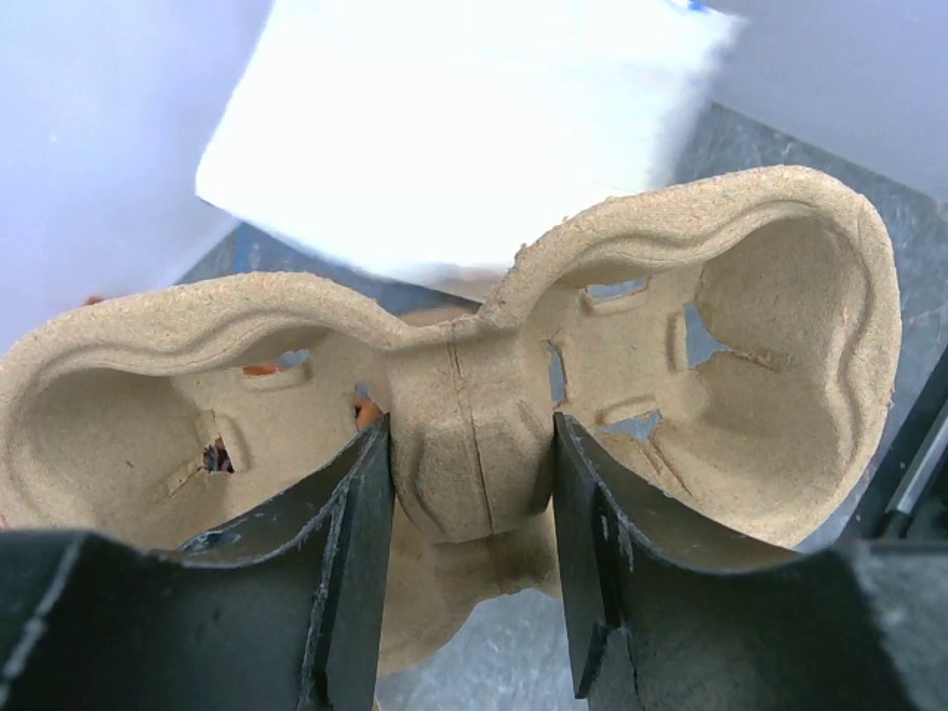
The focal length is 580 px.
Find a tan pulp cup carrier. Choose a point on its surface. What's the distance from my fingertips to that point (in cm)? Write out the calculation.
Where the fingertips would meet: pixel (476, 430), depth ≈ 14.9 cm
Tan pulp cup carrier: pixel (116, 393), depth ≈ 13.6 cm
Forward = object depth − fingertip depth = 13.6 − 14.9 = -1.3 cm
Right of the fingertips ≈ -8.5 cm
Down from the fingertips ≈ -1.0 cm
Straight-line distance = √(forward² + right² + down²) = √((-1.3)² + (-8.5)² + (-1.0)²) = 8.7 cm
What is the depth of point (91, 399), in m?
0.13
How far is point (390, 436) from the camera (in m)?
0.13
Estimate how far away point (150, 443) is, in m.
0.15
